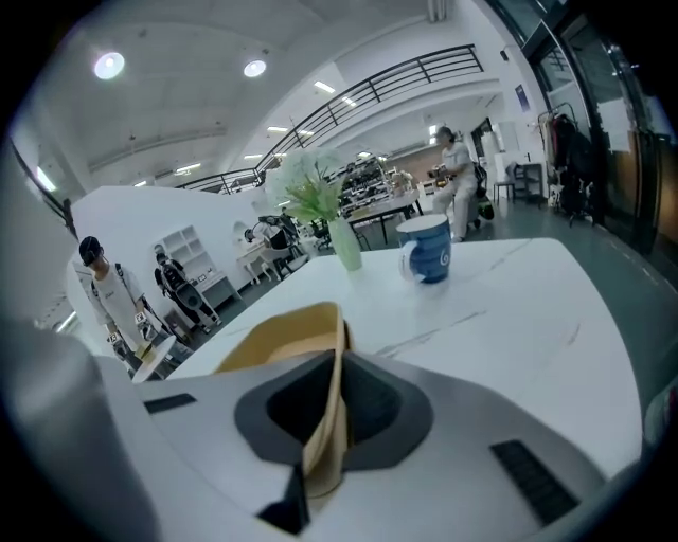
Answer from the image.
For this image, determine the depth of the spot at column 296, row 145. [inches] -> Roughly 155 in.
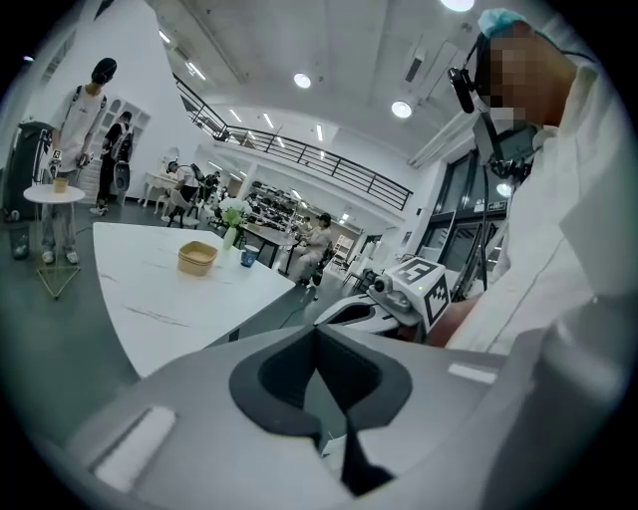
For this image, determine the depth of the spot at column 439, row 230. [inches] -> Roughly 113 in.
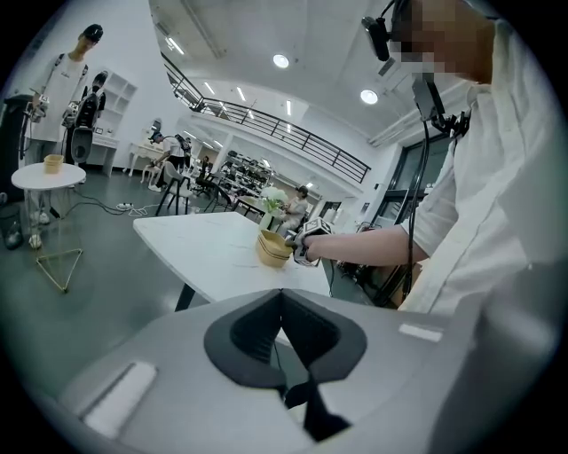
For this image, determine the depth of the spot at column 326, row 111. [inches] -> Roughly 145 in.
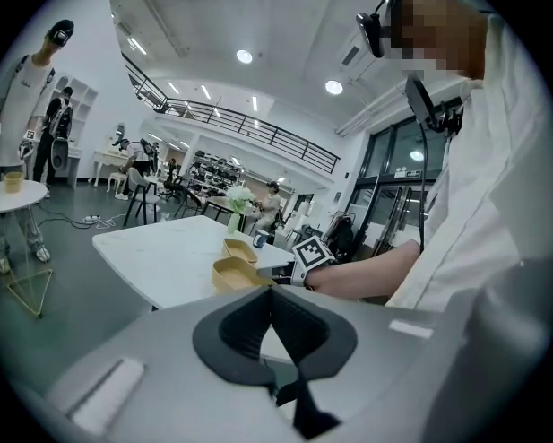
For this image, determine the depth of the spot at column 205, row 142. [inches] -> Roughly 162 in.
